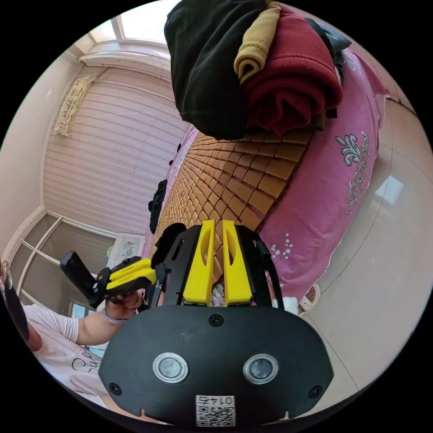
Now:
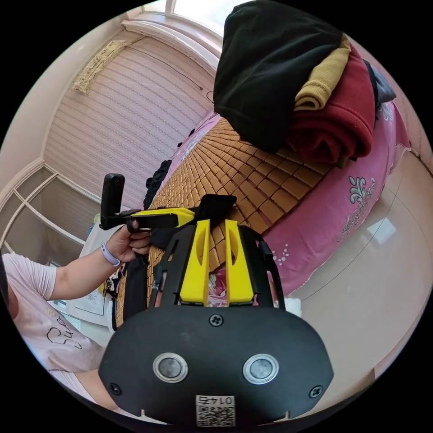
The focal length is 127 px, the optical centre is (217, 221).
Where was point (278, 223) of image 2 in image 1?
[270, 212]
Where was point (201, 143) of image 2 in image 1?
[188, 155]
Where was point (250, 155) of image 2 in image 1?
[230, 151]
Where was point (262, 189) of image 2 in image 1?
[248, 182]
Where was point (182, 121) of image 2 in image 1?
[168, 139]
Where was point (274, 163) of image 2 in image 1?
[254, 151]
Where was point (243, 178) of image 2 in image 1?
[228, 177]
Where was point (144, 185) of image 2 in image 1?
[147, 210]
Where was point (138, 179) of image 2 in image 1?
[140, 206]
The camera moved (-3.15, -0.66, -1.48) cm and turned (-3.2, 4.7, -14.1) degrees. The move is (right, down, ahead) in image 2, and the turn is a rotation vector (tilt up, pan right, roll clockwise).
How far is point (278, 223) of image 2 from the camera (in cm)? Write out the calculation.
In image 1: (270, 212)
Lens distortion: too large to triangulate
Estimated depth ≈ 17.6 cm
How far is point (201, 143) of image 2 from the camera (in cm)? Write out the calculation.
In image 1: (188, 155)
Lens distortion: too large to triangulate
Estimated depth ≈ 76.0 cm
